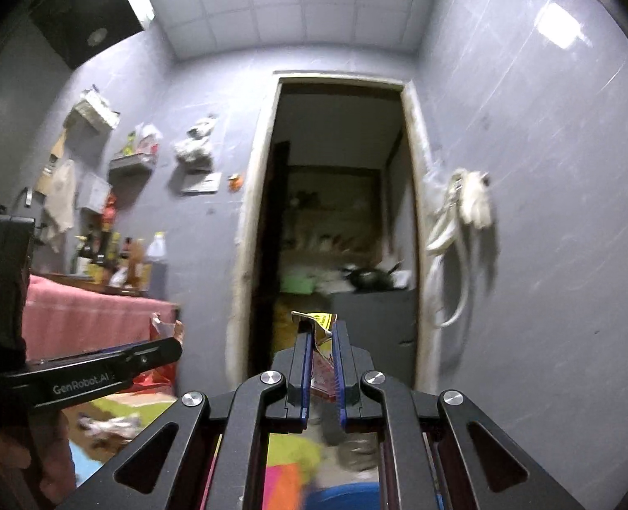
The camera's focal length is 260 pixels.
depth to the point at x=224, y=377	80 cm.
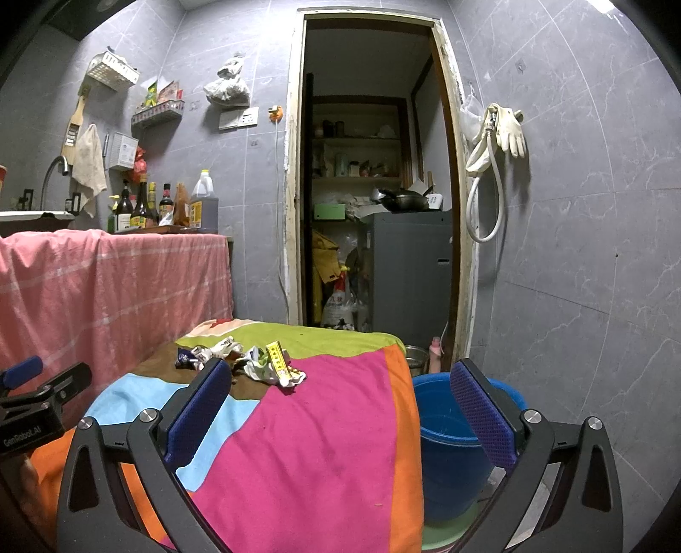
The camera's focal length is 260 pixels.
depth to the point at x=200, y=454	19 cm.
